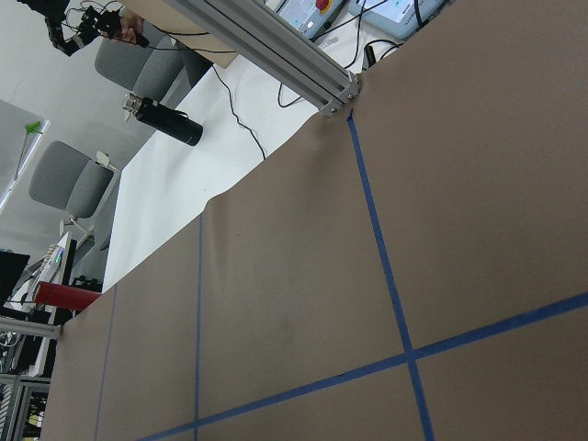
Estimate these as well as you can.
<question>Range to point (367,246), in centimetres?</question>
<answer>~51.9 cm</answer>
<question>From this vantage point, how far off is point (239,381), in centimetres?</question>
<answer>~61.7 cm</answer>
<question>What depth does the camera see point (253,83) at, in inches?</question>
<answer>~44.4 in</answer>
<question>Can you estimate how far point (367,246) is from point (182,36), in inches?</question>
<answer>~37.4 in</answer>
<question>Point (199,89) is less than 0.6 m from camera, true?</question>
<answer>no</answer>
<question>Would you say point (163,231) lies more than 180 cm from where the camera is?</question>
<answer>no</answer>
